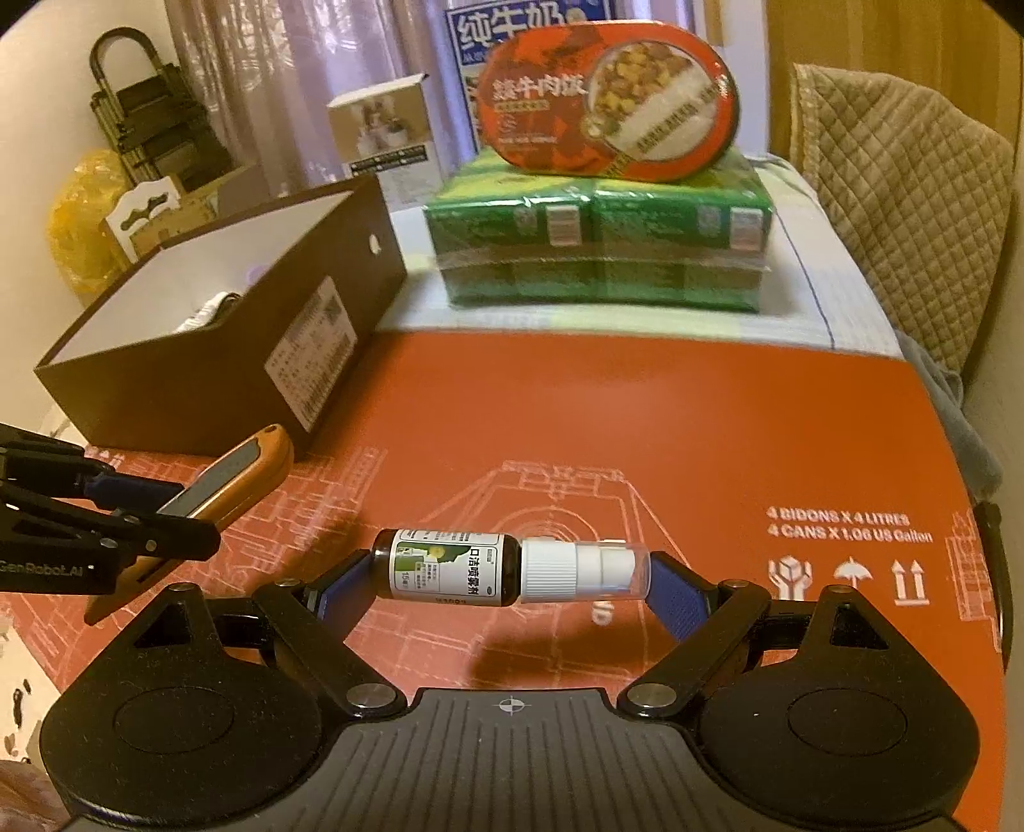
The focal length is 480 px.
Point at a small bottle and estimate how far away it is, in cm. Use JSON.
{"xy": [417, 564], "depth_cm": 12.8}
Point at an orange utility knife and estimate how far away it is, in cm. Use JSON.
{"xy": [254, 466], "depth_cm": 20.0}
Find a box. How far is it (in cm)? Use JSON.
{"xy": [378, 125], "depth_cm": 51.3}
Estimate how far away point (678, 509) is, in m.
0.239
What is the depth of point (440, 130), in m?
0.547
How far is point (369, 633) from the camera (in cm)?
21.9
